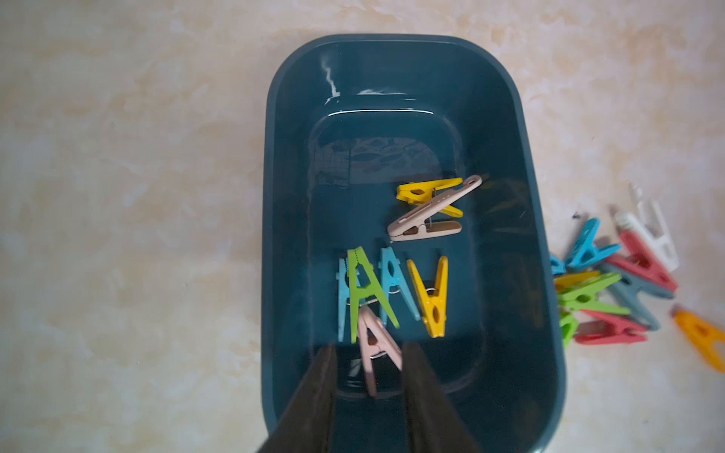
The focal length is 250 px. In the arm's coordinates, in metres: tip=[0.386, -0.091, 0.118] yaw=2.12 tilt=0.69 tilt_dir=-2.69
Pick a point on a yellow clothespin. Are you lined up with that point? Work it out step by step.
Yellow clothespin: at (431, 302)
Where the gripper would land if lowered vertically: (355, 326)
Gap right in the picture ≈ 0.057 m
Gap up in the picture ≈ 0.012 m
Picture right, in the arm's axes = (cos(yaw), sin(yaw)) = (cos(2.12), sin(2.12)) = (-0.522, 0.853)
Picture up, in the arm's axes = (-sin(yaw), cos(yaw)) = (-0.853, -0.522)
Move = gap right × picture right + gap up × picture up = 0.057 × (-0.522, 0.853) + 0.012 × (-0.853, -0.522) = (-0.040, 0.042) m
Goal = tip + move = (0.386, -0.091) + (-0.040, 0.042) = (0.346, -0.049) m
Distance to move = √((-0.040)² + 0.042²) = 0.058 m
Lined up (within 0.02 m)? 0.058 ≥ 0.02, so no
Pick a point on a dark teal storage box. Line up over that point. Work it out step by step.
Dark teal storage box: at (389, 110)
Where the gripper would land if lowered vertically: (355, 326)
Gap right in the picture ≈ 0.030 m
Gap up in the picture ≈ 0.162 m
Picture right, in the arm's axes = (cos(yaw), sin(yaw)) = (cos(2.12), sin(2.12)) = (-0.522, 0.853)
Picture up, in the arm's axes = (-sin(yaw), cos(yaw)) = (-0.853, -0.522)
Move = gap right × picture right + gap up × picture up = 0.030 × (-0.522, 0.853) + 0.162 × (-0.853, -0.522) = (-0.154, -0.059) m
Goal = tip + move = (0.386, -0.091) + (-0.154, -0.059) = (0.232, -0.150) m
Distance to move = √((-0.154)² + (-0.059)²) = 0.165 m
Already lined up (within 0.02 m)? 0.165 ≥ 0.02, so no
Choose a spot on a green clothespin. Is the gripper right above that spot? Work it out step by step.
Green clothespin: at (577, 298)
Where the gripper would land if lowered vertically: (355, 326)
Gap right in the picture ≈ 0.173 m
Gap up in the picture ≈ 0.014 m
Picture right, in the arm's axes = (cos(yaw), sin(yaw)) = (cos(2.12), sin(2.12)) = (-0.522, 0.853)
Picture up, in the arm's axes = (-sin(yaw), cos(yaw)) = (-0.853, -0.522)
Move = gap right × picture right + gap up × picture up = 0.173 × (-0.522, 0.853) + 0.014 × (-0.853, -0.522) = (-0.102, 0.140) m
Goal = tip + move = (0.386, -0.091) + (-0.102, 0.140) = (0.284, 0.049) m
Distance to move = √((-0.102)² + 0.140²) = 0.173 m
Lined up (within 0.02 m)? 0.173 ≥ 0.02, so no
